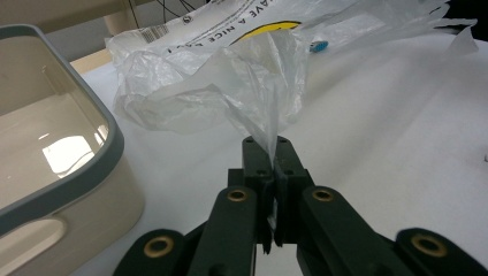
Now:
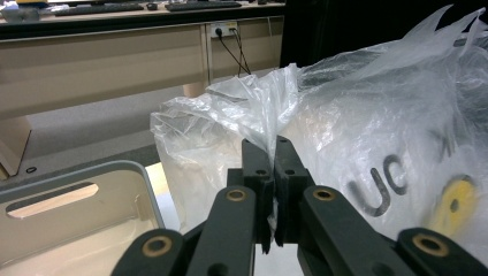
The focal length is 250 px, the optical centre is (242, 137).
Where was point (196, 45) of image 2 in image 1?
out of view
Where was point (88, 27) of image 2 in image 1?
out of view
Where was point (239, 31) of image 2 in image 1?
out of view
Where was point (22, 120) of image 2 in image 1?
out of view
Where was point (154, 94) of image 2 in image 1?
[75, 38]
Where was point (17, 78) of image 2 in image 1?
out of view
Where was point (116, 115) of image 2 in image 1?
hidden
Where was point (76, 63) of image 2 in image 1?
out of view
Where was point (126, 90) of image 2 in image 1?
hidden
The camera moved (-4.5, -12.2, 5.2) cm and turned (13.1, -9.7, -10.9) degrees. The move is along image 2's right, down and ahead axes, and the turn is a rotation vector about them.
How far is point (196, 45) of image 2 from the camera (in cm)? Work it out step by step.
In image 1: out of view, so can't triangulate
Estimated depth ≈ 154.6 cm
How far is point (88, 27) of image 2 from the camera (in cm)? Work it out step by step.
In image 1: out of view, so can't triangulate
Estimated depth ≈ 89.1 cm
